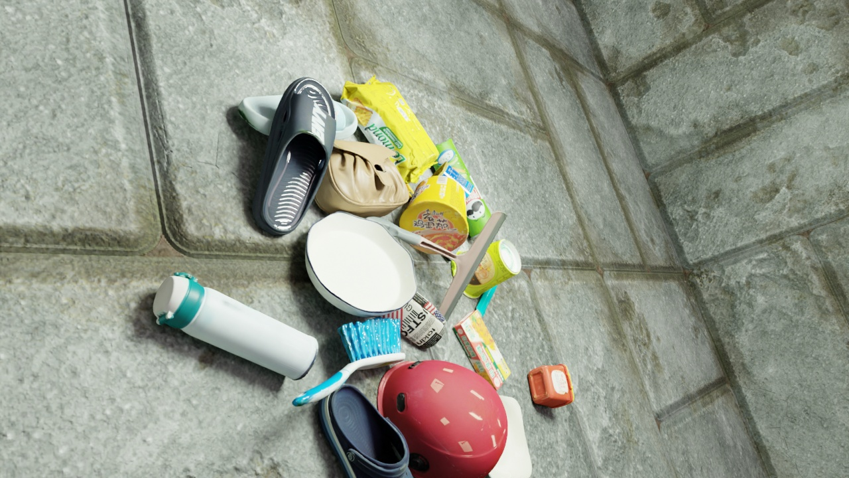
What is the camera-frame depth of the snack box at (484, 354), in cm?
126.7
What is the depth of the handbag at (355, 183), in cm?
112.4
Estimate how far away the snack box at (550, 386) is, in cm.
137.8
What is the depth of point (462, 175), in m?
1.386
